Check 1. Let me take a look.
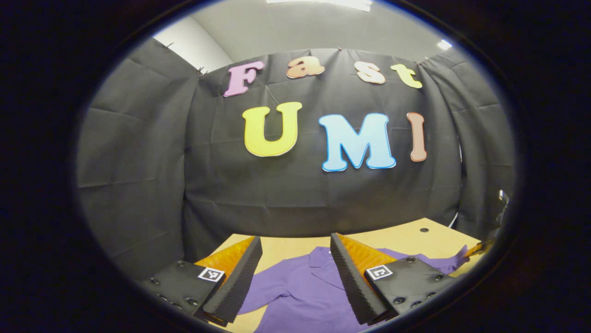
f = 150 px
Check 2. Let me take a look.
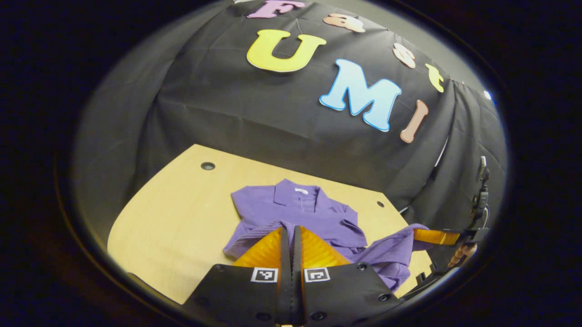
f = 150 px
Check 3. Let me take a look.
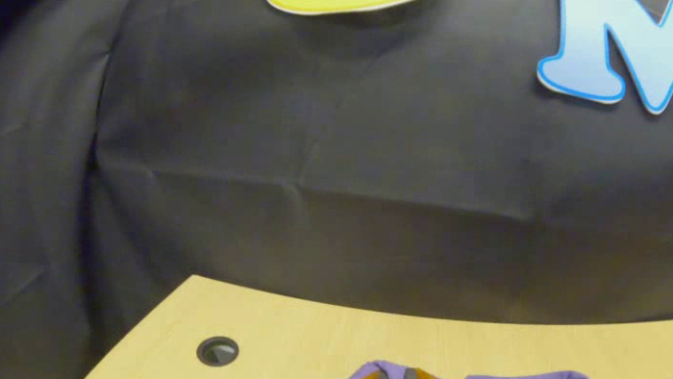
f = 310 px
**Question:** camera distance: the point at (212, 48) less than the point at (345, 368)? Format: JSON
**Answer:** {"value": false}

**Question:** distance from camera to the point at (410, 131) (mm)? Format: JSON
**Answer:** {"value_mm": 349}

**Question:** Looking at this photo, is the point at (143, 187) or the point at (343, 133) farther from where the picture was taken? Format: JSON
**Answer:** {"value": "point at (143, 187)"}

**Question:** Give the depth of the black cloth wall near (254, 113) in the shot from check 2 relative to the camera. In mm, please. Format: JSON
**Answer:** {"value_mm": 571}

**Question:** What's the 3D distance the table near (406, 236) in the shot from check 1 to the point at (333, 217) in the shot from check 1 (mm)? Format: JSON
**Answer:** {"value_mm": 387}

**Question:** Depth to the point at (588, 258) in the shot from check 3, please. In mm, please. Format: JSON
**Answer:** {"value_mm": 291}

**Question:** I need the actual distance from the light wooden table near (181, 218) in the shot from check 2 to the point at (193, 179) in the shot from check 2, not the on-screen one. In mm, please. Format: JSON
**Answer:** {"value_mm": 171}

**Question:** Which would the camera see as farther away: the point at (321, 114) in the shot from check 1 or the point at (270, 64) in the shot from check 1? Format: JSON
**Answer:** {"value": "point at (270, 64) in the shot from check 1"}

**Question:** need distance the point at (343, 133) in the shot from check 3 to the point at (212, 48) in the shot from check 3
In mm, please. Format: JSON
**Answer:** {"value_mm": 294}

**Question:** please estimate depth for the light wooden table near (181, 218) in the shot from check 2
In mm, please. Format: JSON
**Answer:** {"value_mm": 252}

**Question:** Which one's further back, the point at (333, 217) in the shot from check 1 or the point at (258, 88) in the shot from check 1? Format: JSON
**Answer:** {"value": "point at (258, 88) in the shot from check 1"}

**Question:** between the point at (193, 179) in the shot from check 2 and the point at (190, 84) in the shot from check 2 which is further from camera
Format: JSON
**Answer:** {"value": "point at (190, 84) in the shot from check 2"}

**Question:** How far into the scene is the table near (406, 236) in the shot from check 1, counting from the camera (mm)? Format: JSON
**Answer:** {"value_mm": 465}

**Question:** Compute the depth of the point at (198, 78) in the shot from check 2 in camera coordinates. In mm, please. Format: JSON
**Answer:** {"value_mm": 473}

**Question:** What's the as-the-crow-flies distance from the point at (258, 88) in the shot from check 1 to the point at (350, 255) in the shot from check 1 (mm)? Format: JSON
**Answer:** {"value_mm": 993}

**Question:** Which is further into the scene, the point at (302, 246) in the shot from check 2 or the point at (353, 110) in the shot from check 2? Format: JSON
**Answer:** {"value": "point at (353, 110) in the shot from check 2"}

